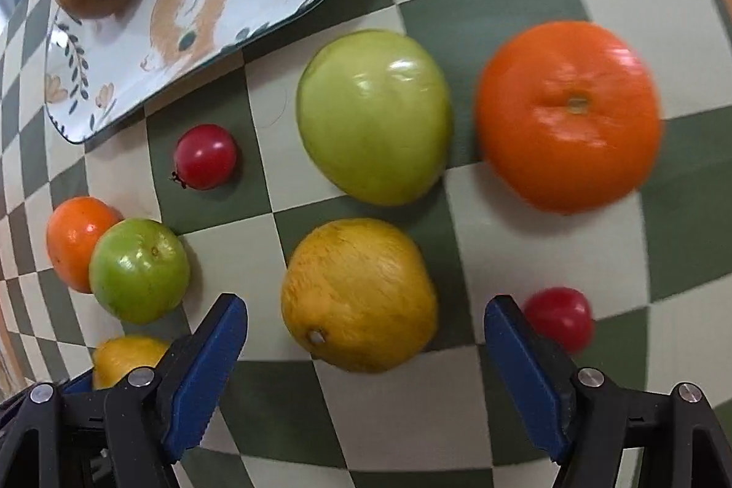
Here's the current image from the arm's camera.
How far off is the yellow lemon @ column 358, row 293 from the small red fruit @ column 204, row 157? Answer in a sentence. The small red fruit @ column 204, row 157 and the yellow lemon @ column 358, row 293 sit about 9.8 centimeters from each other.
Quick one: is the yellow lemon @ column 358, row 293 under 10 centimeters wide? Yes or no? yes
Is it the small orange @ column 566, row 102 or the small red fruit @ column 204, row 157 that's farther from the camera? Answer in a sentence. Comparing the small red fruit @ column 204, row 157 and the small orange @ column 566, row 102, the more distant object is the small red fruit.
